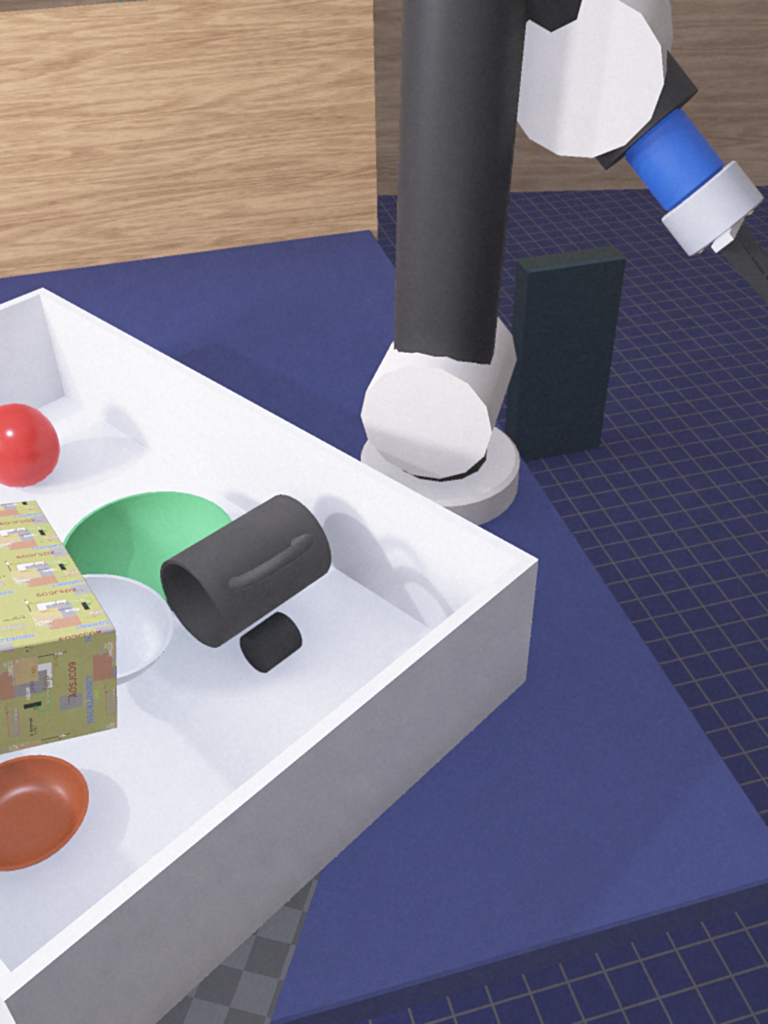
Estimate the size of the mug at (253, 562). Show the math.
Actual size ≈ 12.7 cm
Edges: (176, 614), (317, 520)
Size in the image = √((317 - 176)² + (614 - 520)²) = 169 px
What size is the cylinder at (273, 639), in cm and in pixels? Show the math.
Actual size ≈ 4.5 cm
Edges: (246, 659), (295, 624)
Size in the image = √((295 - 246)² + (659 - 624)²) = 60 px
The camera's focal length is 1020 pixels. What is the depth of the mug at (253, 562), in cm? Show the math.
Depth = focal length × actual size / size in the image = 1020 × 12.7 / 169 = 76.7 cm
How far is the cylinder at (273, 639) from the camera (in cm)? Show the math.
Depth = focal length × actual size / size in the image = 1020 × 4.5 / 60 = 76.5 cm
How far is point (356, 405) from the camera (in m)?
1.051
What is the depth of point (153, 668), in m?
0.768
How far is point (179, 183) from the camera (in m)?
1.284
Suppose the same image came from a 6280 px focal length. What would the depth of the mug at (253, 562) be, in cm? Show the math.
Depth = focal length × actual size / size in the image = 6280 × 12.7 / 169 = 471.9 cm
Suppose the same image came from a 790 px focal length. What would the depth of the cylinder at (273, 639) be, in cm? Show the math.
Depth = focal length × actual size / size in the image = 790 × 4.5 / 60 = 59.2 cm
